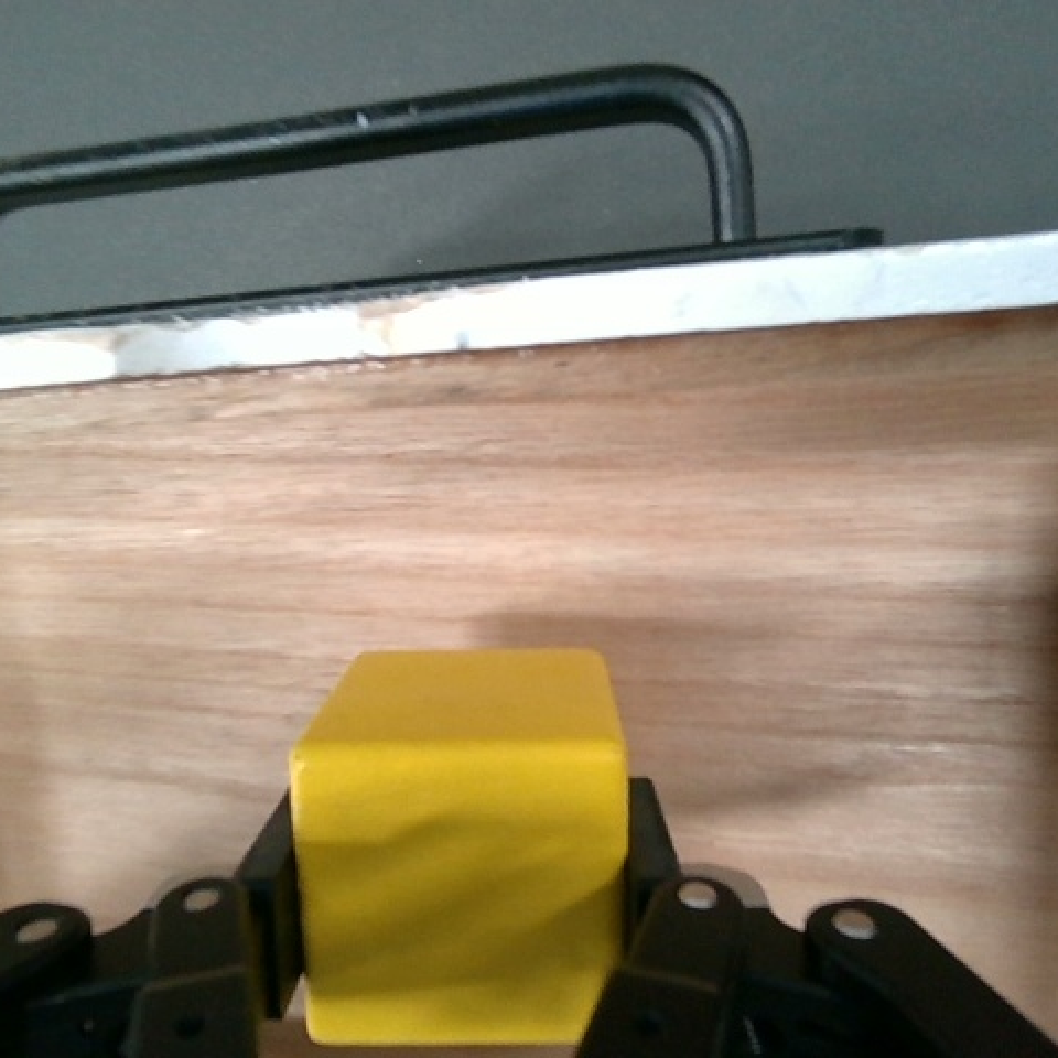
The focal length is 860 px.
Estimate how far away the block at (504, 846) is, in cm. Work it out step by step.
Real span ≈ 4.8 cm
Endpoints: (294, 846), (627, 846)
Span in the image = 627 - 294 = 333 px
Depth = focal length · real span / span in the image = 860 · 4.8 / 333 = 12.4 cm
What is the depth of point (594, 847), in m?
0.123
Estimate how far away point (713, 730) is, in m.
0.199
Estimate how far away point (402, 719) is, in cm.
13.2
